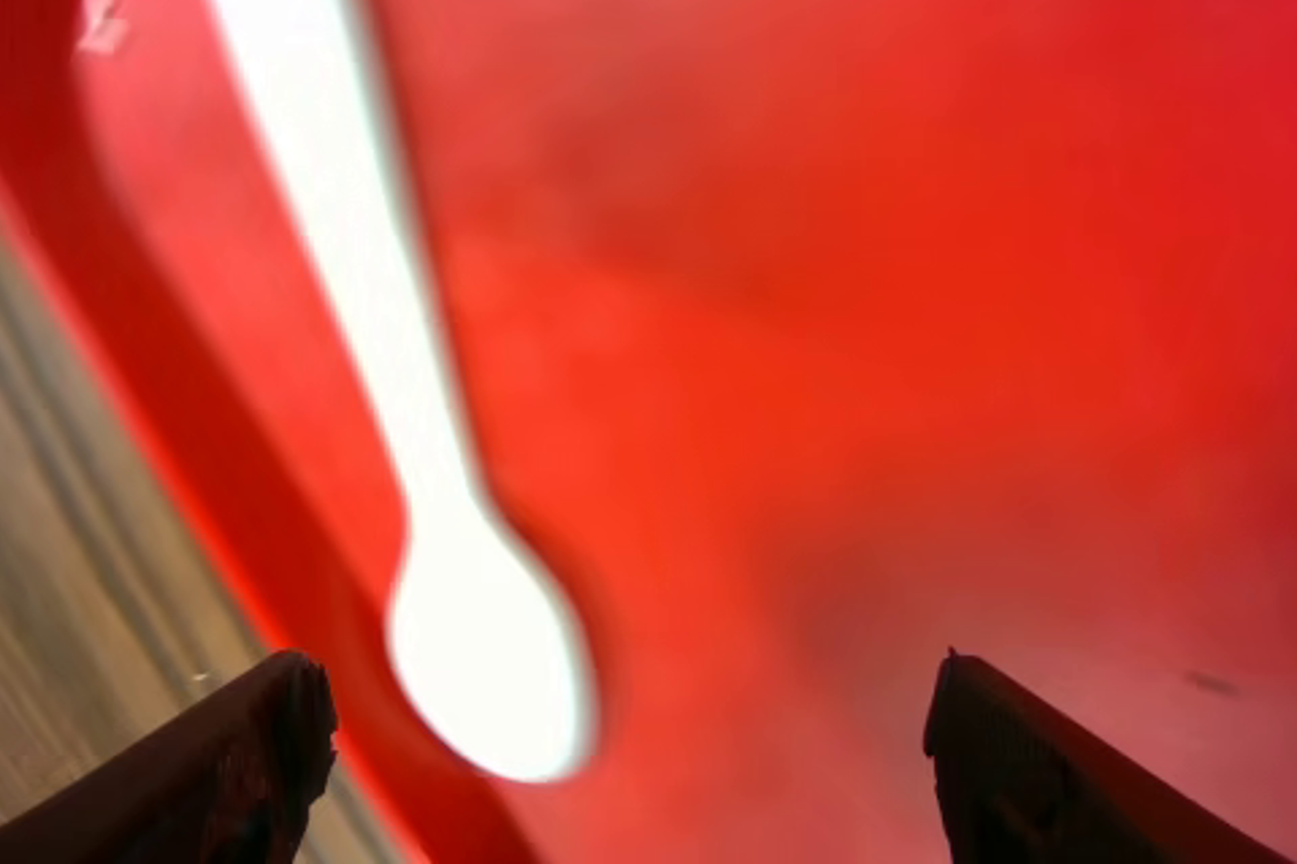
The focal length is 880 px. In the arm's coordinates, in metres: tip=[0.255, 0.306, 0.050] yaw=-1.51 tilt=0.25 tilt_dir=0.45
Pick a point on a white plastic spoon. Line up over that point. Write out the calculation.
White plastic spoon: pixel (491, 664)
Spot straight below the gripper: (660, 505)
Offset right in the image ≈ -0.032 m
Offset up in the image ≈ -0.033 m
Image right, in the arm's axes = (cos(yaw), sin(yaw)) = (cos(-1.51), sin(-1.51)) = (0.061, -0.998)
Image up, in the arm's axes = (-sin(yaw), cos(yaw)) = (0.998, 0.061)
Move = offset right × image right + offset up × image up = -0.032 × (0.061, -0.998) + (-0.033) × (0.998, 0.061) = (-0.035, 0.030) m
Target = tip + move = (0.255, 0.306) + (-0.035, 0.030) = (0.220, 0.336) m
Length of the move = √((-0.035)² + 0.030²) = 0.046 m
Lined up to begin with (within 0.02 m)? 0.046 ≥ 0.02, so no
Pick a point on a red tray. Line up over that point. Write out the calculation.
Red tray: pixel (962, 196)
Spot straight below the gripper: (660, 505)
Offset right in the image ≈ 0.046 m
Offset up in the image ≈ 0.053 m
Image right, in the arm's axes = (cos(yaw), sin(yaw)) = (cos(-1.51), sin(-1.51)) = (0.061, -0.998)
Image up, in the arm's axes = (-sin(yaw), cos(yaw)) = (0.998, 0.061)
Move = offset right × image right + offset up × image up = 0.046 × (0.061, -0.998) + 0.053 × (0.998, 0.061) = (0.056, -0.043) m
Target = tip + move = (0.255, 0.306) + (0.056, -0.043) = (0.311, 0.263) m
Length of the move = √(0.056² + (-0.043)²) = 0.071 m
Lined up to begin with (within 0.02 m)? 0.071 ≥ 0.02, so no
